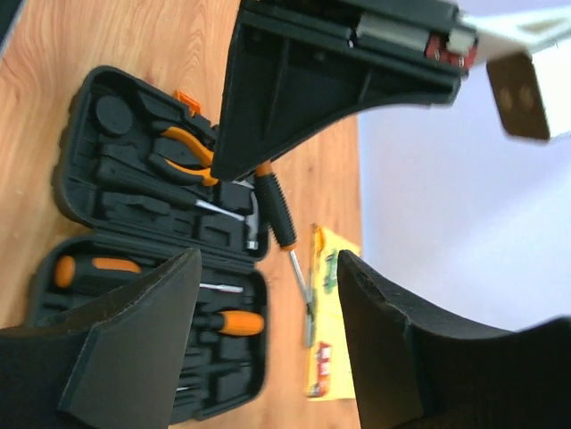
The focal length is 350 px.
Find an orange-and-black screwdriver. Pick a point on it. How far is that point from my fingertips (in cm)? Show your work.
Where the fingertips would meet: pixel (267, 257), depth ~ 14.9 cm
Orange-and-black screwdriver: pixel (233, 322), depth ~ 37.1 cm
Forward = object depth - fingertip depth = 37.1 - 14.9 = 22.2 cm
Right of the fingertips ~ -4.7 cm
Down from the fingertips ~ 9.8 cm
Distance = sqrt(forward**2 + right**2 + down**2) = sqrt(22.2**2 + (-4.7)**2 + 9.8**2) = 24.7 cm
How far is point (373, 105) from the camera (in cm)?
15.5
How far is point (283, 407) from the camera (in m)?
0.465
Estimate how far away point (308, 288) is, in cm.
57.0
